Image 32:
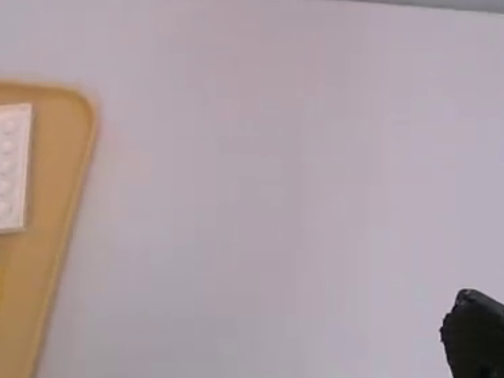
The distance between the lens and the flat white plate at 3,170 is 36 centimetres.
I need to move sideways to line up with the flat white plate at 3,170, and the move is 12 centimetres to the left.
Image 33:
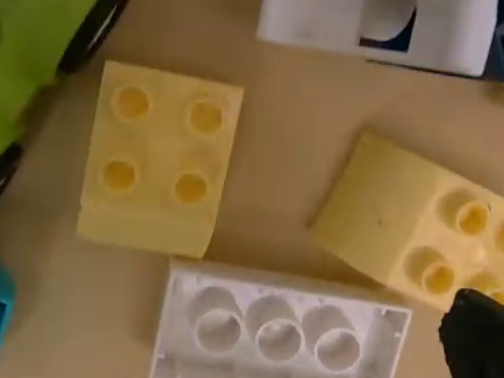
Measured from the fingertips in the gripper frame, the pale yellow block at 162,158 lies 1 centimetre to the left, 1 centimetre up and 4 centimetres forward.
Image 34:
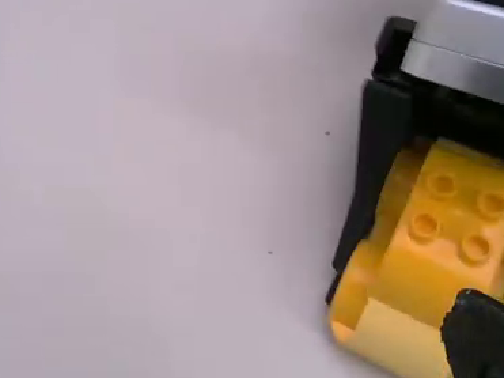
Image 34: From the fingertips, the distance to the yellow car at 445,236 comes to 13 centimetres.
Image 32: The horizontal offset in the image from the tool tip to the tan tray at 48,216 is 9 centimetres to the left.
